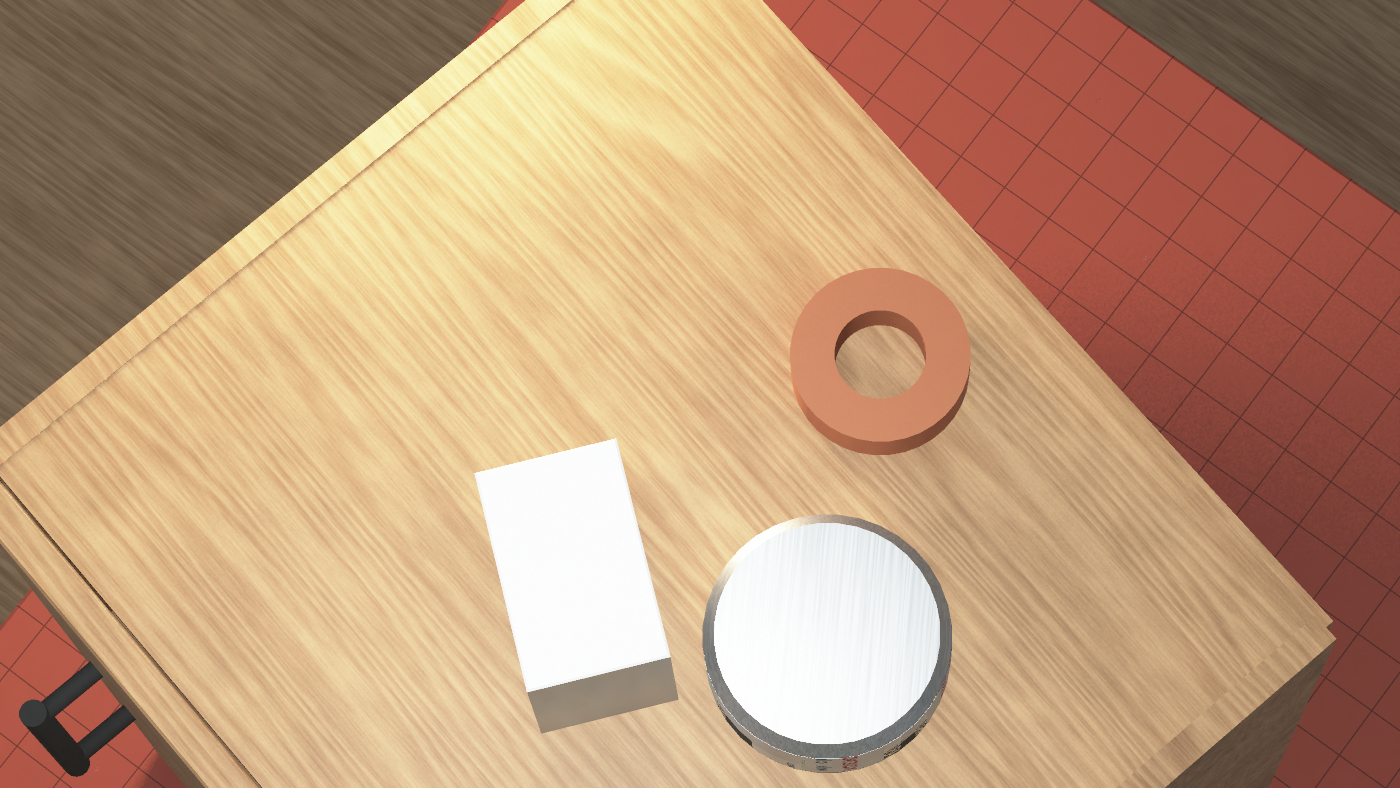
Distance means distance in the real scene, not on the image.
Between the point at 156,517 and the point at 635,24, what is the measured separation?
247mm

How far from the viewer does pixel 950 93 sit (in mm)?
2207

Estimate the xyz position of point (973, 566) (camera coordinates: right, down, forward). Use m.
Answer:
(0.095, 0.060, 1.636)

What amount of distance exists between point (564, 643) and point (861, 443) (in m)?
0.142

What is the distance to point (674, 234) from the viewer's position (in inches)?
65.81

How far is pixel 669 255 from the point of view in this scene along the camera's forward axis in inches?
65.74

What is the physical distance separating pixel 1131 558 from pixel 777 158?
0.629ft

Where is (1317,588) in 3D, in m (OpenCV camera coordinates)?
(0.281, 0.088, 2.139)

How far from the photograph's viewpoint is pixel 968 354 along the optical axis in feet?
5.370

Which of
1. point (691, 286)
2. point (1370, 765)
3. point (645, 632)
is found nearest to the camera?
point (645, 632)

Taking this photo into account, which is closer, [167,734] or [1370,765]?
[167,734]

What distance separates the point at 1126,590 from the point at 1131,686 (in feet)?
0.111

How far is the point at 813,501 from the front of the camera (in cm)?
164.4

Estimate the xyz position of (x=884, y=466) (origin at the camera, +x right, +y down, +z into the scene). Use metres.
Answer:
(0.065, 0.025, 1.647)

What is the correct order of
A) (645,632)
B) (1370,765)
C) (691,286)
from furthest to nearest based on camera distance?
(1370,765) > (691,286) > (645,632)

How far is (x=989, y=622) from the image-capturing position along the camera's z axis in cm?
163.1

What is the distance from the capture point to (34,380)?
293.2 centimetres

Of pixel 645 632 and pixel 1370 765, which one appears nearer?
pixel 645 632

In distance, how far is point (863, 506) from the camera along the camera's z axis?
1.643 metres

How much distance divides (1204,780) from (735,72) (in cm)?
30.5

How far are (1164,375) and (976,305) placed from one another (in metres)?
0.521

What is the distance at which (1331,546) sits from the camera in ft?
7.035
